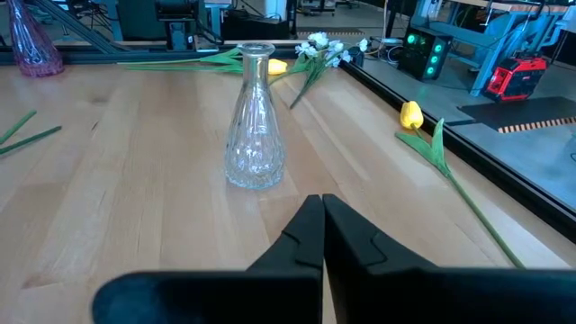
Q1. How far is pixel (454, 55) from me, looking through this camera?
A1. 330.7 cm

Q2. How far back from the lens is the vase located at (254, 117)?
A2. 28.2 cm

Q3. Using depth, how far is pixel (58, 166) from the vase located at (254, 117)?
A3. 23.9 cm

